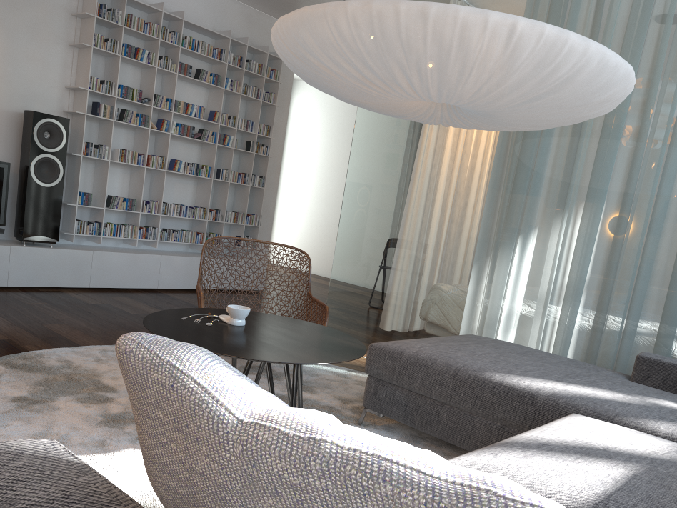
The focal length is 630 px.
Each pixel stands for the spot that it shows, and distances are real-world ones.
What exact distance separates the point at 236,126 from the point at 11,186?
83.1 inches

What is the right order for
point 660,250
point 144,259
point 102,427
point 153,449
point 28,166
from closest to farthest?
1. point 153,449
2. point 102,427
3. point 660,250
4. point 28,166
5. point 144,259

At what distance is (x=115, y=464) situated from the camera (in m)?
2.11

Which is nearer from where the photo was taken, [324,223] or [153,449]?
[153,449]

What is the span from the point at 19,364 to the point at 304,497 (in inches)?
119

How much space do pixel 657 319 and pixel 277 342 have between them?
203cm

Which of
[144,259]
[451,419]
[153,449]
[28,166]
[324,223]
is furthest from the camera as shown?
[324,223]

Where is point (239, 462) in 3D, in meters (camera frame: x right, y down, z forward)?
(-0.08, 0.16, 0.49)

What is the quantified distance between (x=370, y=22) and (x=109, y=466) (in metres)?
1.70

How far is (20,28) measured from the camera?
16.2 feet

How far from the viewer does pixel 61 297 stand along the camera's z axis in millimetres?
4782

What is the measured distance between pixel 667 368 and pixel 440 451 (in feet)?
3.56

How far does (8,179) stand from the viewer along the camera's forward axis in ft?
15.8

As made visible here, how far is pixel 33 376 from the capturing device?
9.48 ft

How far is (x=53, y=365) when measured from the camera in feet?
10.2

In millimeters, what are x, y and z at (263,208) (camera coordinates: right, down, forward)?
(-815, -494, 6982)

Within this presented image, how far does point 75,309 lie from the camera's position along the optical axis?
4440 millimetres

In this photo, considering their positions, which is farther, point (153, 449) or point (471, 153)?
point (471, 153)

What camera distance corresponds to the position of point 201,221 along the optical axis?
20.4ft

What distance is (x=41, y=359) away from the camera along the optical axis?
3153 millimetres

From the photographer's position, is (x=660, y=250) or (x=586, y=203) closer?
(x=660, y=250)

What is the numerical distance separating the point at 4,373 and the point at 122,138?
126 inches

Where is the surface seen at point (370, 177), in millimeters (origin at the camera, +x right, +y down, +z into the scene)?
(221, -526, 4428)
